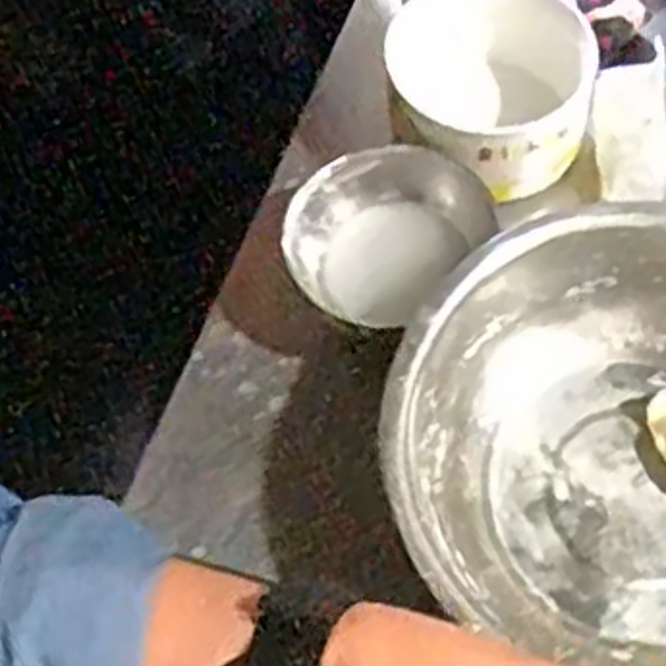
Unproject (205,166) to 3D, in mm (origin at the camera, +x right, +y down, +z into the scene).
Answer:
(-185, -244, 1650)

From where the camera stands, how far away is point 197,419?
2.222 feet

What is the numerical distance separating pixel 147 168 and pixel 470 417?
1.091 meters

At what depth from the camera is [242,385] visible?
67.7cm

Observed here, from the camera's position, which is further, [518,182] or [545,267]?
[518,182]

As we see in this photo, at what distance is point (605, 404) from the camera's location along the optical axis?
0.654 meters

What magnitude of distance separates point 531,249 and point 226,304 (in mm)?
197

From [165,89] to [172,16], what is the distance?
0.116 metres

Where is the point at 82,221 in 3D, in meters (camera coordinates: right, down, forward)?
(-0.358, -0.163, 1.641)

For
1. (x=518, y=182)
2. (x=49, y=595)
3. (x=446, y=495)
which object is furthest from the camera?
(x=518, y=182)

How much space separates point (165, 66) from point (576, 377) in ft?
3.365

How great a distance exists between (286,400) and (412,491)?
138 millimetres

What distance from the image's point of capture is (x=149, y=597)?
1.104ft

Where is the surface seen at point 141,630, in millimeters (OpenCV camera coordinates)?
(-53, 84, 333)

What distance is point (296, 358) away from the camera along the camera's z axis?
2.208ft

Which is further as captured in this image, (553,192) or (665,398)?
(553,192)

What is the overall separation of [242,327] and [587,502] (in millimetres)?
230

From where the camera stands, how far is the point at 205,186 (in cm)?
166.8

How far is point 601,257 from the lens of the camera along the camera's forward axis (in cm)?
63.6

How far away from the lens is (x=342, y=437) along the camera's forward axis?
655 mm

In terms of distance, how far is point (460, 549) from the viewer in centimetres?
59.8

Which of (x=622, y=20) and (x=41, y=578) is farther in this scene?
(x=622, y=20)

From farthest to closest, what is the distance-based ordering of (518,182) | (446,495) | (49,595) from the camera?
(518,182), (446,495), (49,595)
